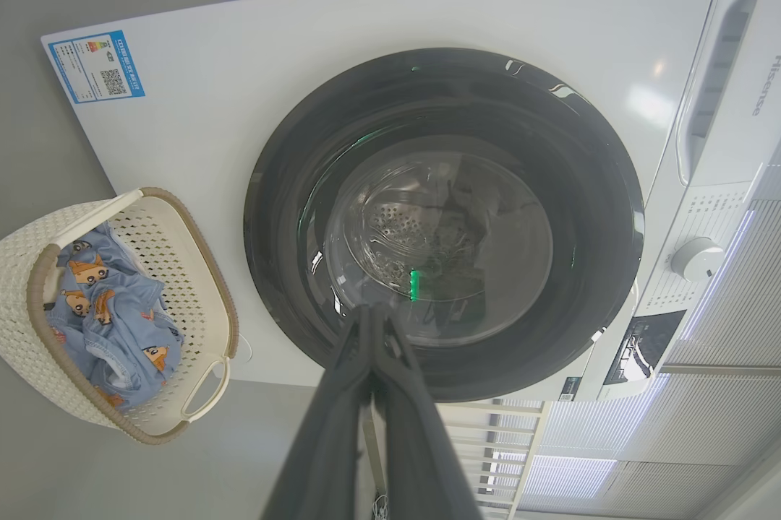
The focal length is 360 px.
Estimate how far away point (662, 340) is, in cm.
49.9
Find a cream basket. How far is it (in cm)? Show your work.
Position in the image: (147, 217)
Edge pixels: (46, 216), (186, 425)
Apparent size = sqrt((186 - 46)^2 + (425 - 216)^2) = 252 px
Physical size ≈ 29.5 cm
Depth = focal length * physical size / apparent size = 360 * 29.5 / 252 = 42.1 cm
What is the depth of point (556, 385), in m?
0.574
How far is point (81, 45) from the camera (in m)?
0.370
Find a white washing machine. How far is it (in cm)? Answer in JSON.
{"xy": [476, 163], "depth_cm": 41.3}
